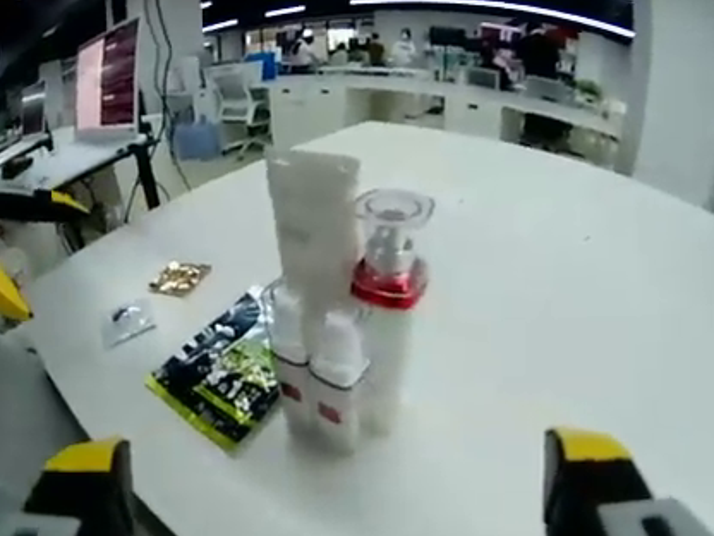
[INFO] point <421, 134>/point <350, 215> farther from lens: point <421, 134>
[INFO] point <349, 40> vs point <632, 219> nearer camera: point <632, 219>
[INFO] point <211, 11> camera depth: 4.18 metres
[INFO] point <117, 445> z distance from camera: 0.08 metres
